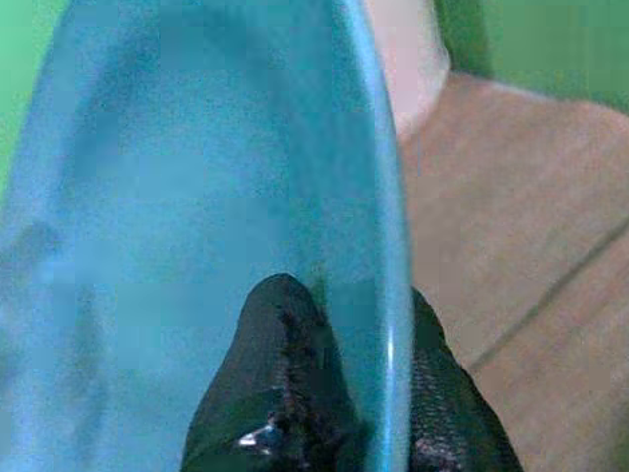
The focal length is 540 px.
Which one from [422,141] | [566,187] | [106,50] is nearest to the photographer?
[106,50]

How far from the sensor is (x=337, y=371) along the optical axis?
7.2cm

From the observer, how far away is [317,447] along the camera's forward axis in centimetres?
6.1

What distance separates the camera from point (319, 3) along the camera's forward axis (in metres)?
0.077

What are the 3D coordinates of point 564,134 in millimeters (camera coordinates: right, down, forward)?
(104, -42, 236)

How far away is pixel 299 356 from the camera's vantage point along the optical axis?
0.227 feet

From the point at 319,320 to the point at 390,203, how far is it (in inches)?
1.01

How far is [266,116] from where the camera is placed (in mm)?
108

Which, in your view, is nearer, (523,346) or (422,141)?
(523,346)

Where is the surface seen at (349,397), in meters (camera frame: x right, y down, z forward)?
(0.004, 0.021, 0.069)

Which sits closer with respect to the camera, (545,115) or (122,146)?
(122,146)

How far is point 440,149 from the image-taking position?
0.841 ft

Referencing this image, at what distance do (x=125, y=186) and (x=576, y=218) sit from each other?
0.527 ft

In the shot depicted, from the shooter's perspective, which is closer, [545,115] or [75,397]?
[75,397]

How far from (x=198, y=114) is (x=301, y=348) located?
0.079 metres

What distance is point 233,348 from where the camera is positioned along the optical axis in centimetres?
7.4

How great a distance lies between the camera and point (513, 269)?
0.201 m

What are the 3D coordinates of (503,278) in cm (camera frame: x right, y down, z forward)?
(6.8, 1.6, 19.9)

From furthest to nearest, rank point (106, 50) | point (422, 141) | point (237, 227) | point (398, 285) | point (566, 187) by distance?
point (422, 141) > point (566, 187) > point (106, 50) > point (237, 227) > point (398, 285)

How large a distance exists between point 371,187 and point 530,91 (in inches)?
8.69

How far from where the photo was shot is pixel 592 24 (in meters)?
0.210

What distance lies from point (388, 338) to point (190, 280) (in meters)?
0.081

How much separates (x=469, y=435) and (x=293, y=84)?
0.062 m
